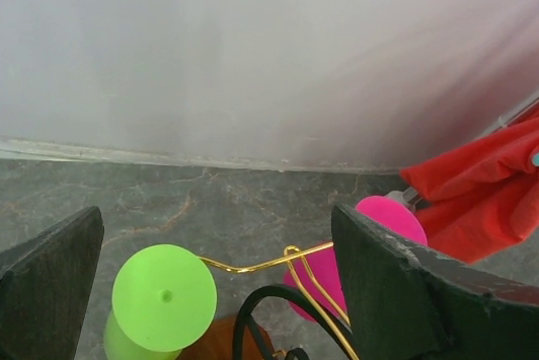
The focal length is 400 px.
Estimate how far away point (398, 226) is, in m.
0.38
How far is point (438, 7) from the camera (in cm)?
46.4
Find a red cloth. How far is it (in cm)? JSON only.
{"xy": [481, 186], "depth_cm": 46.3}
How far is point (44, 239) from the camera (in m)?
0.11
